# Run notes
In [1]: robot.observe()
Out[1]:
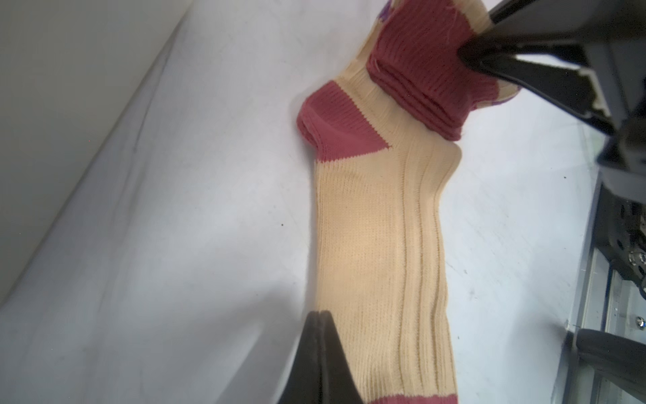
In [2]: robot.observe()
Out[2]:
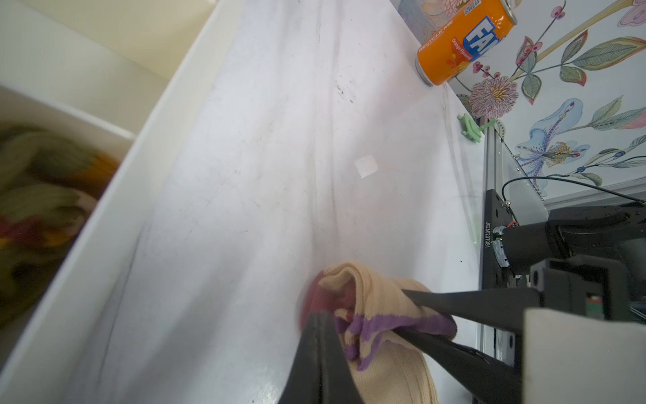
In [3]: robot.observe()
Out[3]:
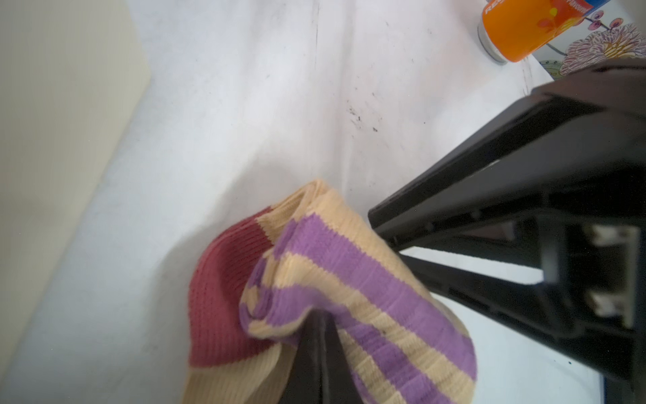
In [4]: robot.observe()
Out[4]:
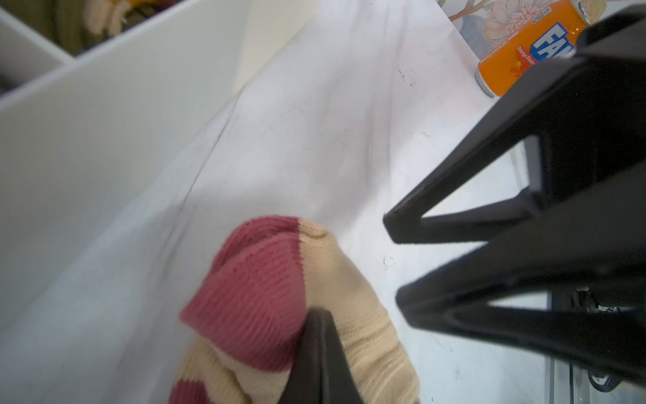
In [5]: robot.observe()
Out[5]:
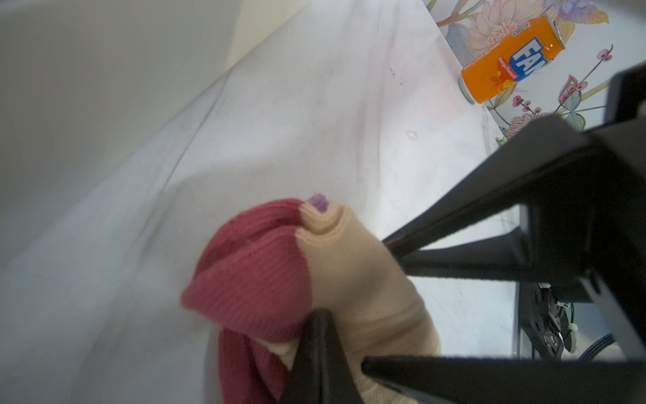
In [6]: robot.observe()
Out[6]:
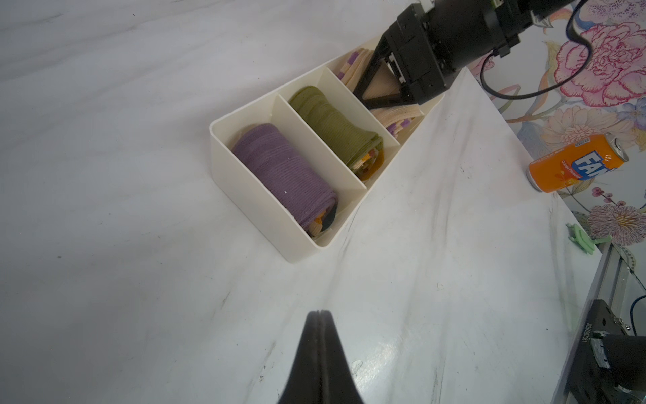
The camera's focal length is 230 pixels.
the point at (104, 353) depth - 14.9 centimetres.
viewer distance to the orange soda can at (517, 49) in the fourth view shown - 31.7 centimetres.
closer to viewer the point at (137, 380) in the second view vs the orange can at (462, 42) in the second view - The point at (137, 380) in the second view.
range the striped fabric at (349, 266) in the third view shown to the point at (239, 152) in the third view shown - 7.3 centimetres.
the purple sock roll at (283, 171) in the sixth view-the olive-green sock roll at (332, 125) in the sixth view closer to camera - The purple sock roll.
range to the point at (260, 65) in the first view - 12.3 centimetres.
